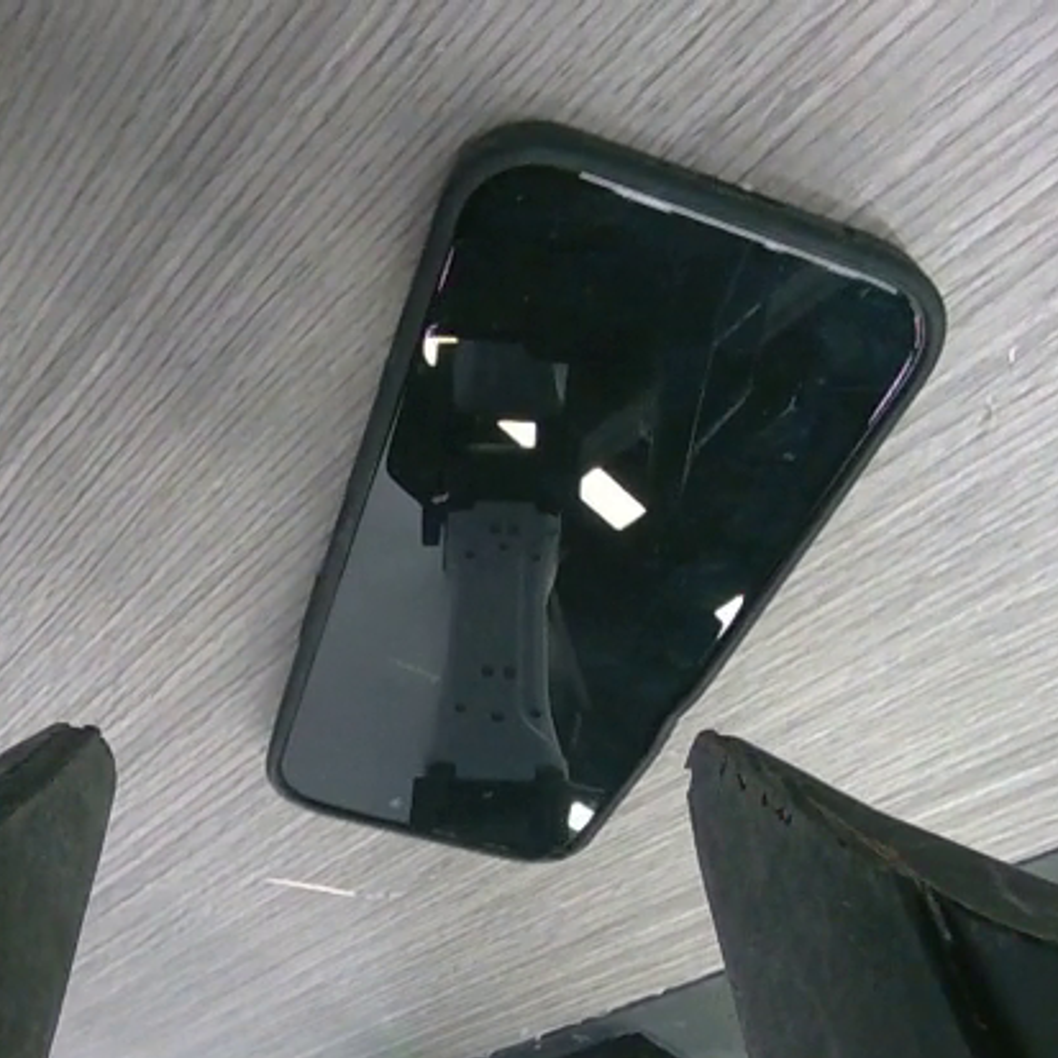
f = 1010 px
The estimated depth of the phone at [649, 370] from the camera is 14.9 cm.
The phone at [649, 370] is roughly 7.4 cm across.
